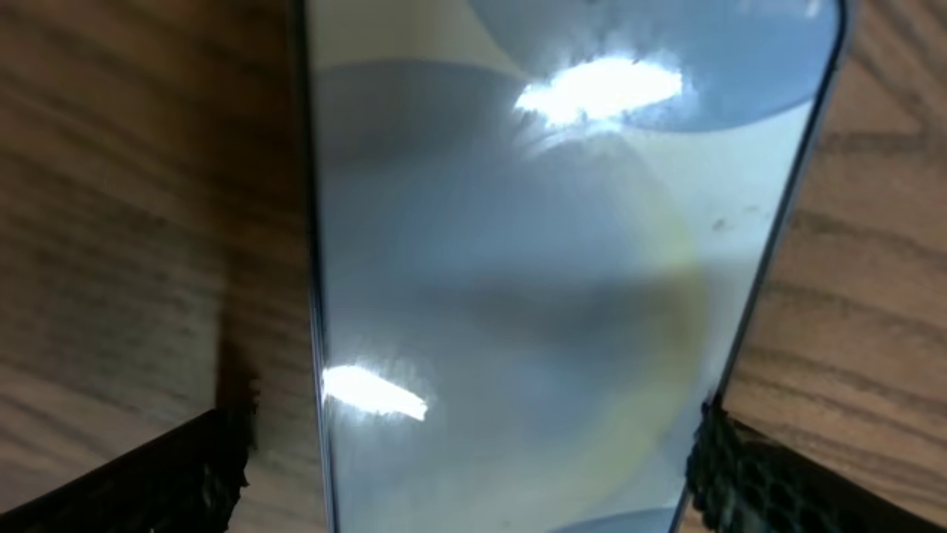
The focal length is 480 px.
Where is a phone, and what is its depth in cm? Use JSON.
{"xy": [560, 141], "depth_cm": 8.0}
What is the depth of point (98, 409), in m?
0.094
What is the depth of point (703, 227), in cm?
8.8
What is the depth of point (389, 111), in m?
0.076
